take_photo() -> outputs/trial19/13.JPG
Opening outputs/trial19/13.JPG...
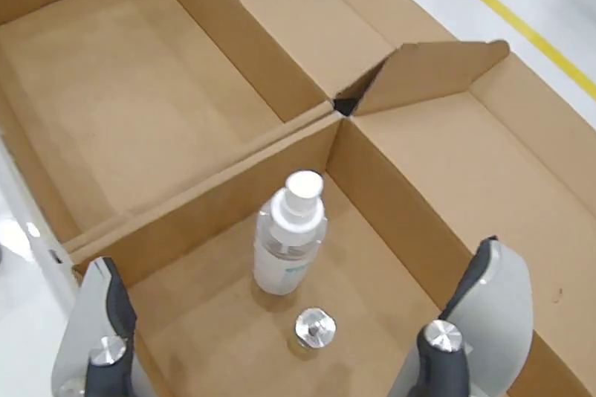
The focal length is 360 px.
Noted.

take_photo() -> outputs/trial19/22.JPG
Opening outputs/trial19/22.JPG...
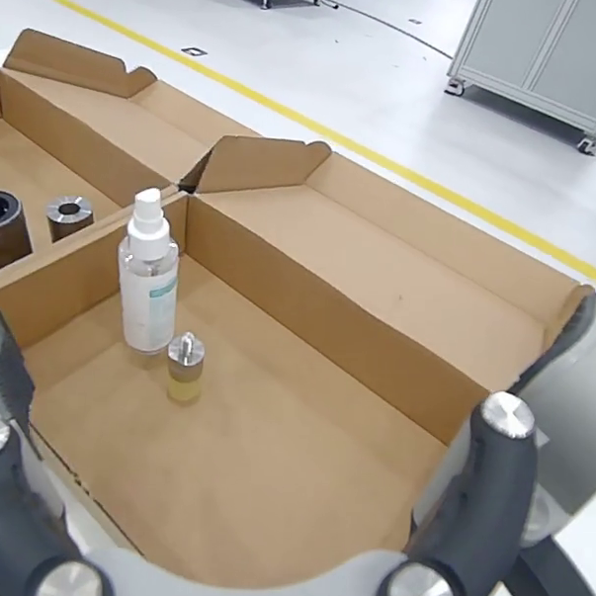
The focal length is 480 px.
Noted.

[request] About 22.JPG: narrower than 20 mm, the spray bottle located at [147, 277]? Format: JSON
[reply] {"value": false}
